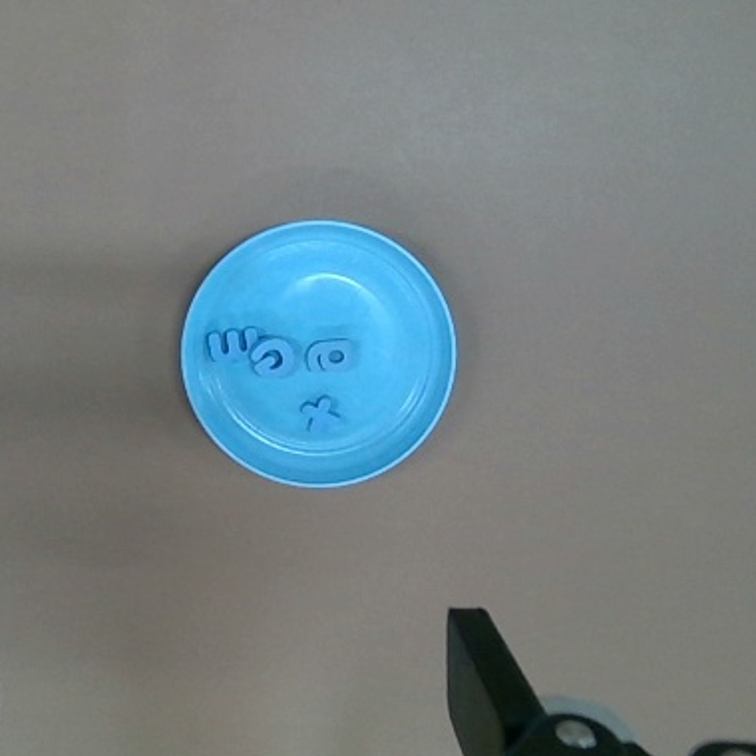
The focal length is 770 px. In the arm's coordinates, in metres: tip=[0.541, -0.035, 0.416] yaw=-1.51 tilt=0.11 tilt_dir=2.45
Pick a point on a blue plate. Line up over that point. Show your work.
Blue plate: at (317, 331)
Where the gripper would land: (293, 313)
Gap right in the image ~ 0.017 m
Gap up in the image ~ -0.013 m
Image right, in the arm's axes = (cos(yaw), sin(yaw)) = (cos(-1.51), sin(-1.51)) = (0.061, -0.998)
Image up, in the arm's axes = (-sin(yaw), cos(yaw)) = (0.998, 0.061)
Move = gap right * image right + gap up * image up = 0.017 * (0.061, -0.998) + (-0.013) * (0.998, 0.061) = (-0.012, -0.018) m
New position = tip + move = (0.541, -0.035) + (-0.012, -0.018) = (0.529, -0.053) m
Length of the move = sqrt((-0.012)**2 + (-0.018)**2) = 0.022 m
Lined up before the move (within 0.02 m)? 0.022 >= 0.02, so no
